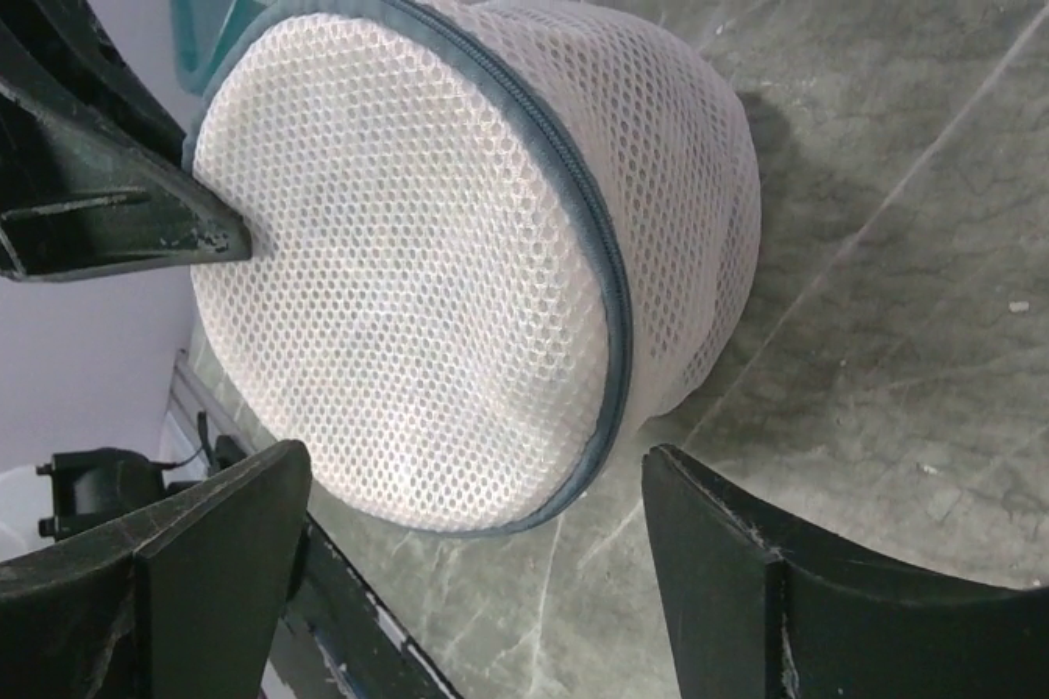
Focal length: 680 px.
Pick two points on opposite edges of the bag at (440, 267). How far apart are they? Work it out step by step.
Real span ≈ 18.9 cm
Opposite edges: (195, 267), (754, 267)
Span in the image = 754 - 195 = 559 px
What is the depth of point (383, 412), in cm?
21.1
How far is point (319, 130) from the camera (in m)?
0.179
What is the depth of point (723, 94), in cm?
21.7
